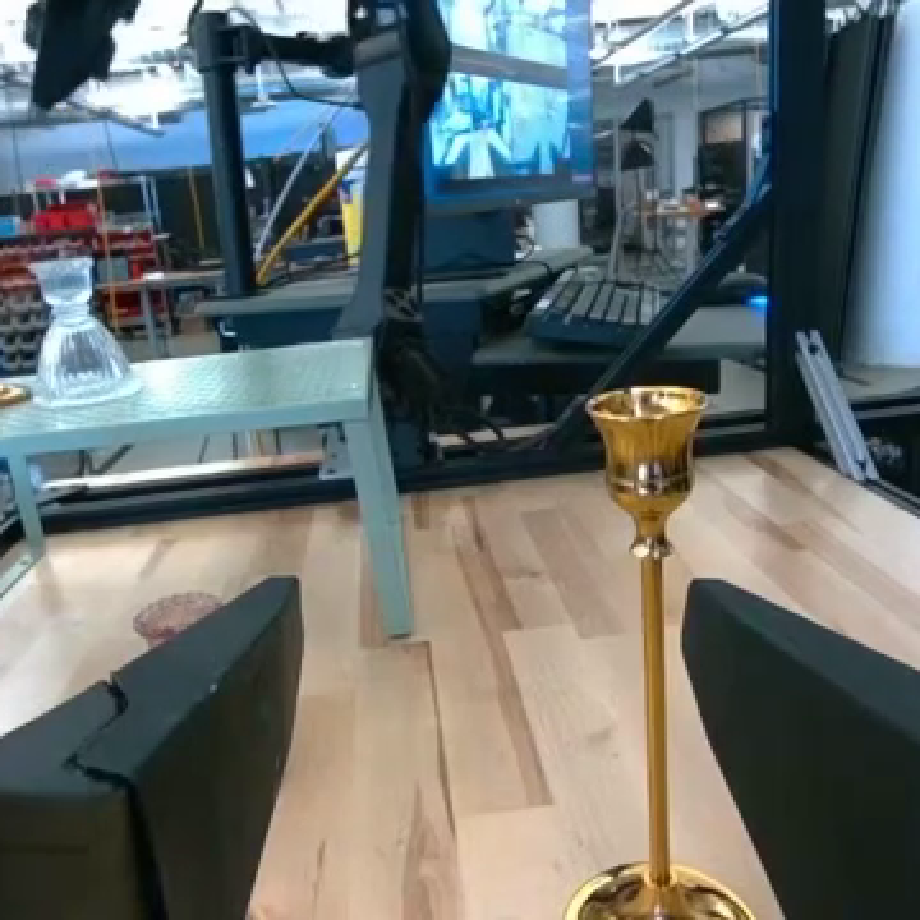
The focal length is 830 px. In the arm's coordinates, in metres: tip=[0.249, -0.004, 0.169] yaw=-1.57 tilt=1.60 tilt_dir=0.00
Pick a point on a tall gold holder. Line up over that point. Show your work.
Tall gold holder: at (645, 417)
Where the gripper would land: below the image
Offset right in the image ≈ 0.046 m
Offset up in the image ≈ 0.104 m
Image right, in the arm's axes = (cos(yaw), sin(yaw)) = (cos(-1.57), sin(-1.57)) = (0.001, -1.000)
Image up, in the arm's axes = (-sin(yaw), cos(yaw)) = (1.000, 0.001)
Move = offset right × image right + offset up × image up = 0.046 × (0.001, -1.000) + 0.104 × (1.000, 0.001) = (0.104, -0.046) m
Goal = tip + move = (0.249, -0.004) + (0.104, -0.046) = (0.353, -0.050) m
Length of the move = √(0.104² + (-0.046)²) = 0.114 m
Lined up already (within 0.02 m)? 0.114 ≥ 0.02, so no
